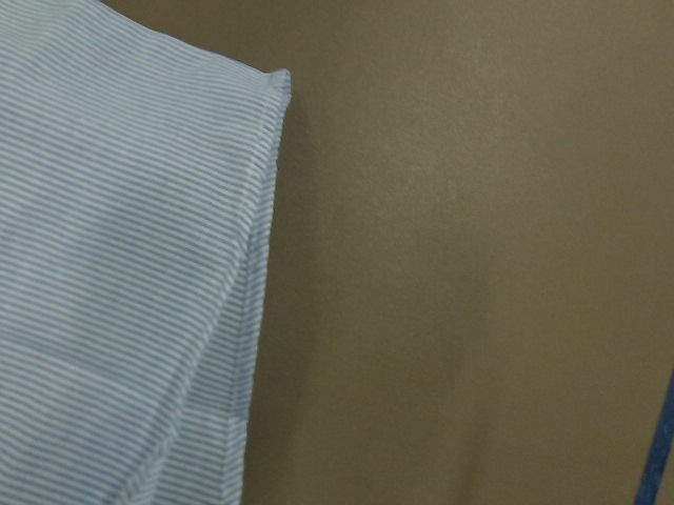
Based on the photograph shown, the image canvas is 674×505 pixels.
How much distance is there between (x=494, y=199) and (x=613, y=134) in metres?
0.073

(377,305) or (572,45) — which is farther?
(572,45)

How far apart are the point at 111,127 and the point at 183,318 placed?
74mm

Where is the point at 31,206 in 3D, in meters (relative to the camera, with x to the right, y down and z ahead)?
(-0.109, -0.016, 0.172)

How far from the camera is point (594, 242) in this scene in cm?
22.5

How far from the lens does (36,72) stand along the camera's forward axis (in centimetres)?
17.5

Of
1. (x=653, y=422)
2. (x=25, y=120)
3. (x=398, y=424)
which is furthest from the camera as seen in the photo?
(x=653, y=422)

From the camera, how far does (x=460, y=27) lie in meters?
0.224

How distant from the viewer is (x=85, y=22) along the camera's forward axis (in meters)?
0.184

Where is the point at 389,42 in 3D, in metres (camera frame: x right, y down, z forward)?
(0.023, -0.093, 0.216)

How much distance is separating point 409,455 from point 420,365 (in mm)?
36

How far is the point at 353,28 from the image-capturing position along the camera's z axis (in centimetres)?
21.3

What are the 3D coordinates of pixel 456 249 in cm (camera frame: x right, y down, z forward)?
(5.1, 0.0, 21.1)

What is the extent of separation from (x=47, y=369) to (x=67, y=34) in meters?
0.123

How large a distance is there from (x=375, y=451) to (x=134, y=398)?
94 mm

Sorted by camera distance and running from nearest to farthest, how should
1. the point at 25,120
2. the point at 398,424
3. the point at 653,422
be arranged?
1. the point at 25,120
2. the point at 398,424
3. the point at 653,422

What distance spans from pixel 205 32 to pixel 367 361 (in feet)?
0.494

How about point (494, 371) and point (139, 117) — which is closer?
point (139, 117)

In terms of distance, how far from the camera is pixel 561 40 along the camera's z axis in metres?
0.234

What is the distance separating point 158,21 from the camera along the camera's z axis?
0.646 feet

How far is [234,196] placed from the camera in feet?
0.597

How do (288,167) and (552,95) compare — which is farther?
(552,95)

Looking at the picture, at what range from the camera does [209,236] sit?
0.179 meters
